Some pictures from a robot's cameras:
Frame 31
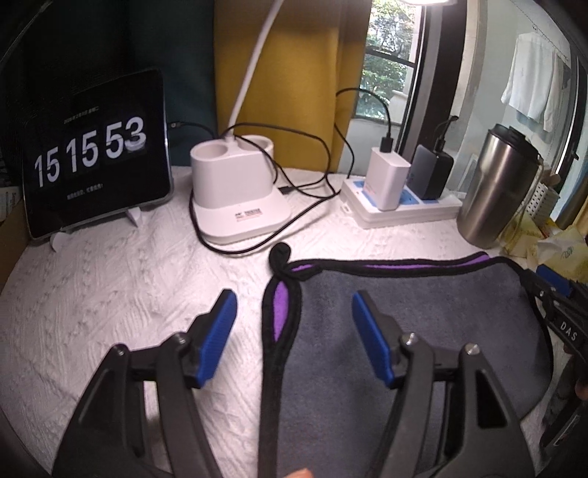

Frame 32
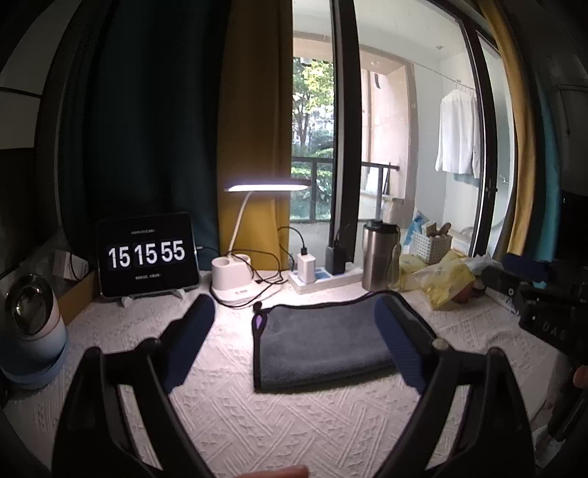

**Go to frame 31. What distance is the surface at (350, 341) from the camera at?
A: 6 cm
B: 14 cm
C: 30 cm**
B: 14 cm

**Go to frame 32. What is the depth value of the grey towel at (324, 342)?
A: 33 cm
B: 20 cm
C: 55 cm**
A: 33 cm

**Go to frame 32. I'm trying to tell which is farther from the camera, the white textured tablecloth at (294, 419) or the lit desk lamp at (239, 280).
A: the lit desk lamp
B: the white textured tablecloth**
A: the lit desk lamp

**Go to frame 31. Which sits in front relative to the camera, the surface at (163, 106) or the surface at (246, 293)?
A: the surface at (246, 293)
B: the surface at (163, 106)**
A: the surface at (246, 293)

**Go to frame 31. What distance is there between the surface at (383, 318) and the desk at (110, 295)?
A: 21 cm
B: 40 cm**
A: 21 cm

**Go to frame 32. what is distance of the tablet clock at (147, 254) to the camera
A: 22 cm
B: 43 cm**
B: 43 cm

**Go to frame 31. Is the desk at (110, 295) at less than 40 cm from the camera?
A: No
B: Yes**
B: Yes

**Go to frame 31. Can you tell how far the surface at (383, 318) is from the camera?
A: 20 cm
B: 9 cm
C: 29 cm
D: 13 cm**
B: 9 cm

